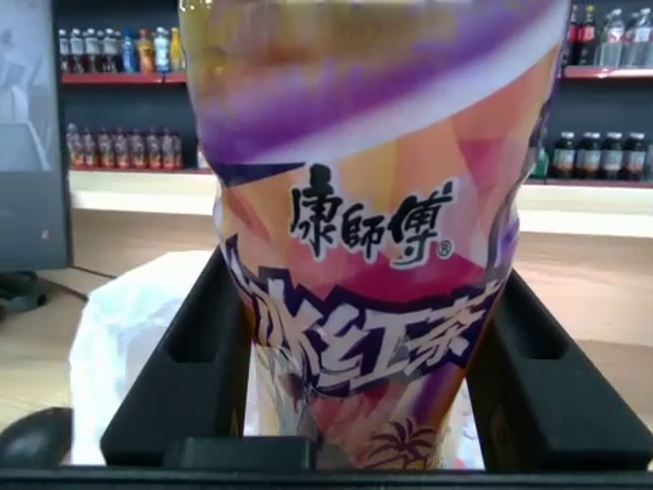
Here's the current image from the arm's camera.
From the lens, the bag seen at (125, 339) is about 32 centimeters away.
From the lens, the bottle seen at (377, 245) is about 7 centimeters away.
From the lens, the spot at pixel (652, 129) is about 179 centimeters away.
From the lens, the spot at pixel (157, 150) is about 185 centimeters away.
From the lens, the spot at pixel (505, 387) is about 8 centimeters away.
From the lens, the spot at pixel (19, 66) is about 45 centimeters away.
